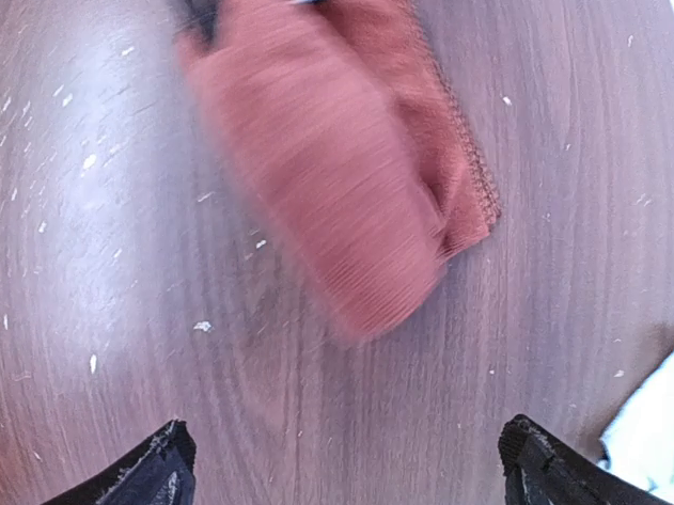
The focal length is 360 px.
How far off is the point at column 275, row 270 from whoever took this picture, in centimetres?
Depth: 17 cm.
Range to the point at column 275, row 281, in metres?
About 0.17 m from the camera.
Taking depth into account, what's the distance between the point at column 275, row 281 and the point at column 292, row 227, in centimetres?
My estimate is 4 cm.
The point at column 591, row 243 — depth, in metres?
Roughly 0.20 m.
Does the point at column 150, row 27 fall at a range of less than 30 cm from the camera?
Yes
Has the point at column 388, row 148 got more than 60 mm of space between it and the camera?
Yes
